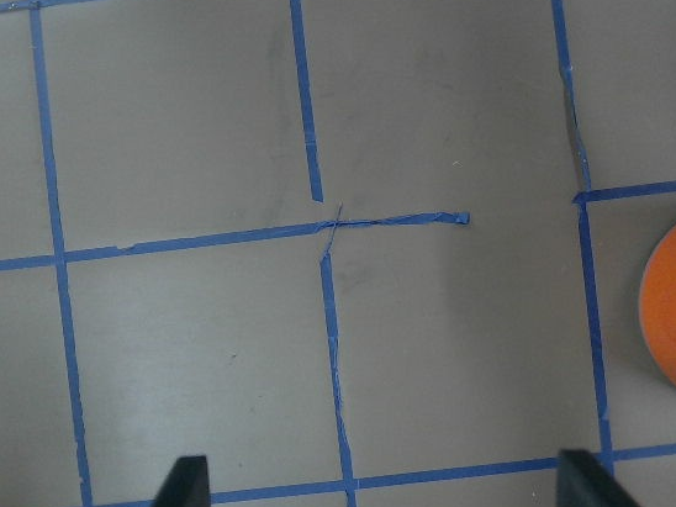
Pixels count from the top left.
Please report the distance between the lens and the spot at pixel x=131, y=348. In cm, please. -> 53.7 cm
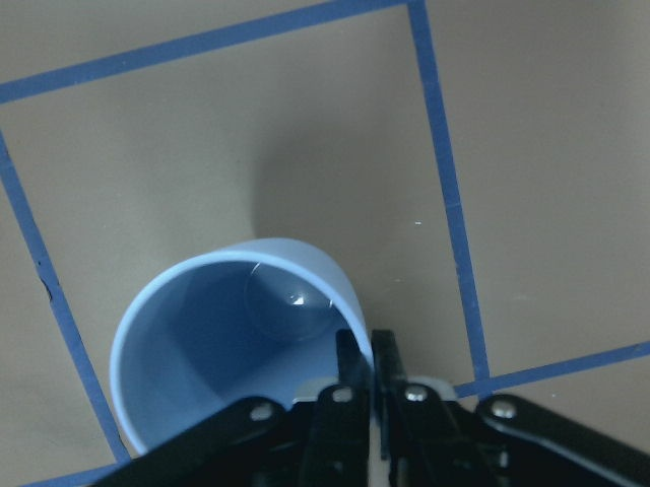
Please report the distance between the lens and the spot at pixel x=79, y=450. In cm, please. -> 25.6 cm
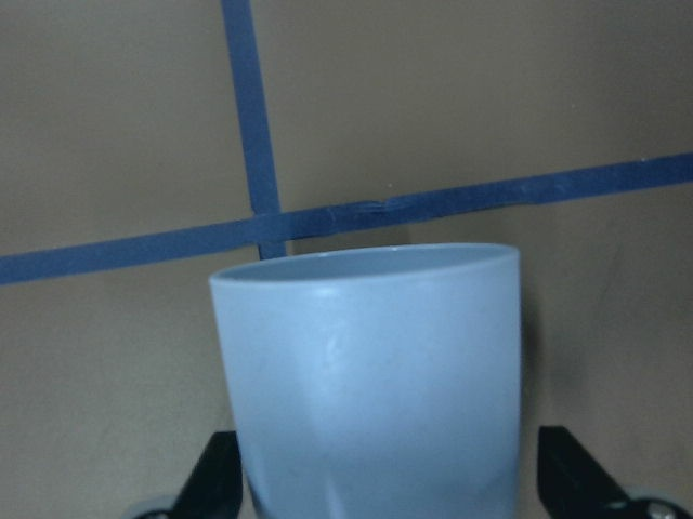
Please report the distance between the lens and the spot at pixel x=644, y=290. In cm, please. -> 17.3 cm
